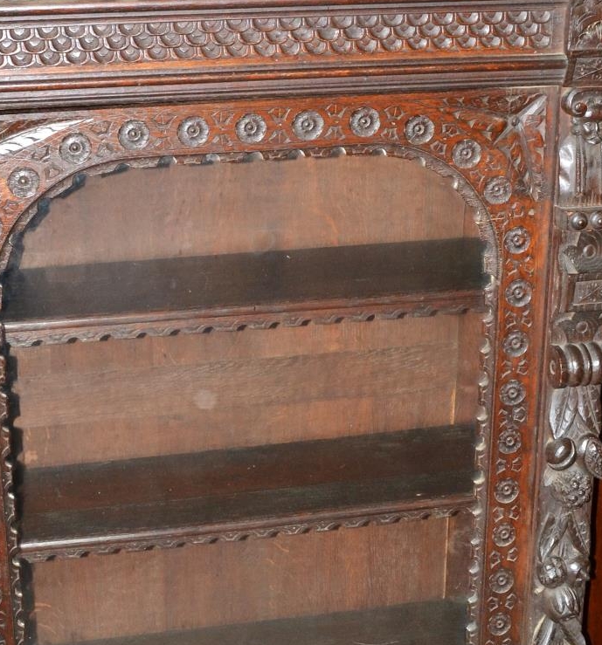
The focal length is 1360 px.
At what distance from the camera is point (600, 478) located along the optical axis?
5.86 feet

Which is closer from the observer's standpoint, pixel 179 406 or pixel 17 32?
pixel 17 32

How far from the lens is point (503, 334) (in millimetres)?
1643

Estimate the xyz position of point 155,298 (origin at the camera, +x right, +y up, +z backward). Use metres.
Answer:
(-0.17, 0.03, -1.58)

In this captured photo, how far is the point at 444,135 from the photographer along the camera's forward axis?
1.56m

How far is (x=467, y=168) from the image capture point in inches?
62.1

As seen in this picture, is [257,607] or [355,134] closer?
[355,134]

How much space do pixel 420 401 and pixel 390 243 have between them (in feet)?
0.74

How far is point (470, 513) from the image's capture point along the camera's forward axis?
173cm

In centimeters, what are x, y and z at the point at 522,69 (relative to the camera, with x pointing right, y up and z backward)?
(24, 28, -155)

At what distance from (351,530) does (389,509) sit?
223 mm

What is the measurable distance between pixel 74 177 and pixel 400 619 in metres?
0.79

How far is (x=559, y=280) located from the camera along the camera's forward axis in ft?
5.31

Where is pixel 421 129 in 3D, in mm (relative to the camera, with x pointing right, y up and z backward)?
(134, 215, -1555)

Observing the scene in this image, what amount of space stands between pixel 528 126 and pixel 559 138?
38mm

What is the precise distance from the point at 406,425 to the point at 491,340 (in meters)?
0.24

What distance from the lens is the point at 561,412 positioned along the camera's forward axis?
1.67 metres

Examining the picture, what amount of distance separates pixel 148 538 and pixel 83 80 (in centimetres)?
55

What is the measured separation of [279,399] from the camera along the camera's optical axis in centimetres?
179

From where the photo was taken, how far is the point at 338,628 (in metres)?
1.88

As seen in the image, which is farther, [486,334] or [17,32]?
[486,334]
